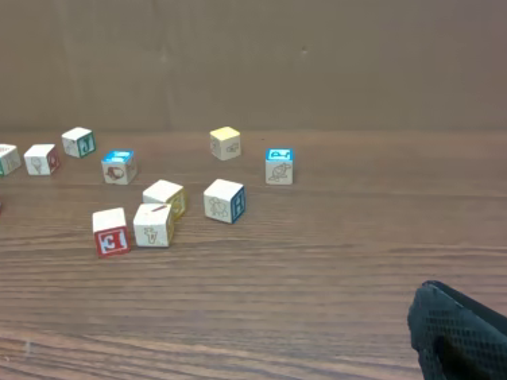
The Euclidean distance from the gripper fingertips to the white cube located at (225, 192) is 0.34 m.
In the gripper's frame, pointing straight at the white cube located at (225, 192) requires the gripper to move down.
